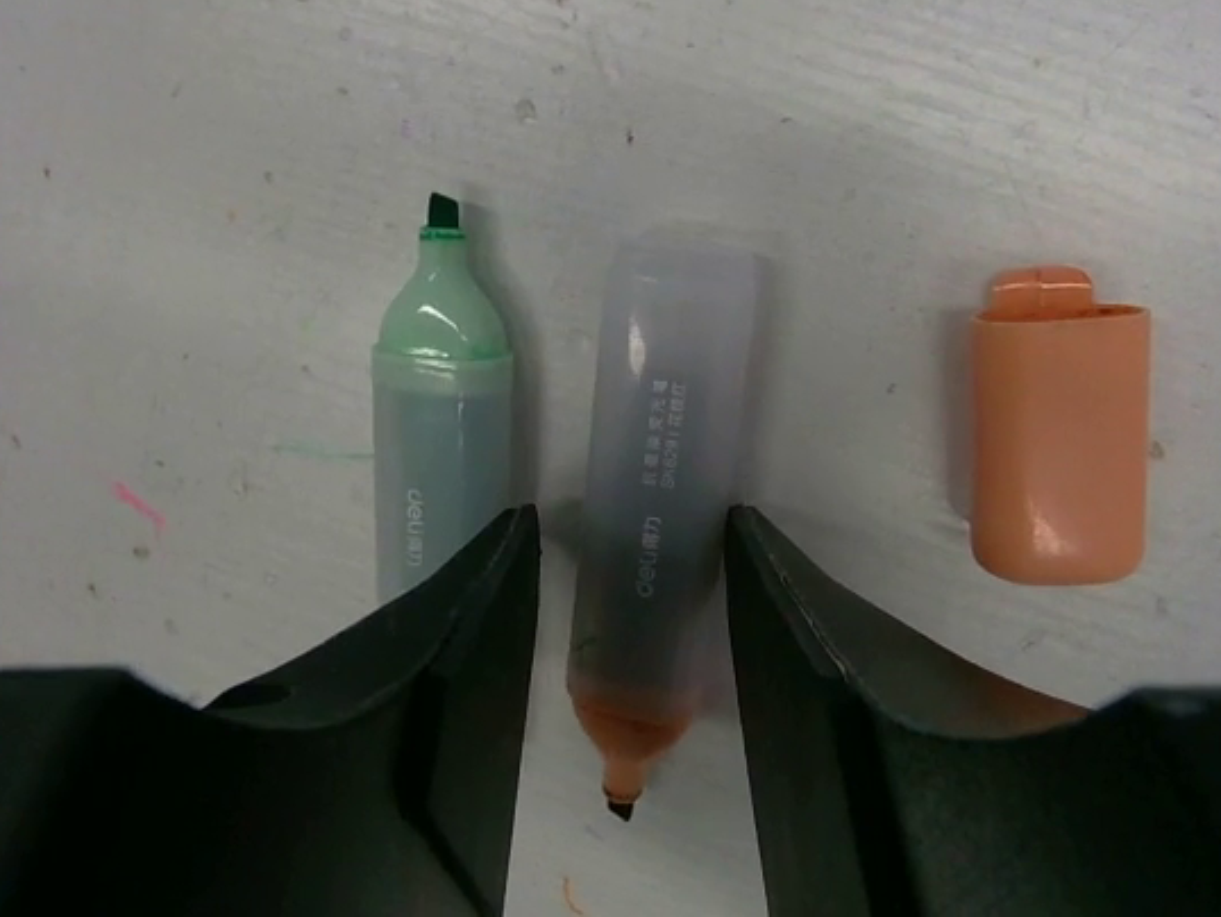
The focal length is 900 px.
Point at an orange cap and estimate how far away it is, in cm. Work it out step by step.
Position in the image: (1060, 359)
Edges: (1060, 266), (1060, 582)
Apparent span = 582 - 266 = 316 px
Physical span ≈ 4.6 cm
Distance from the camera = focal length × physical span / apparent span = 900 × 4.6 / 316 = 13.1 cm
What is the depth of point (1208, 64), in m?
0.124
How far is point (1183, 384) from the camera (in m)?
0.134
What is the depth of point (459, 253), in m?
0.145
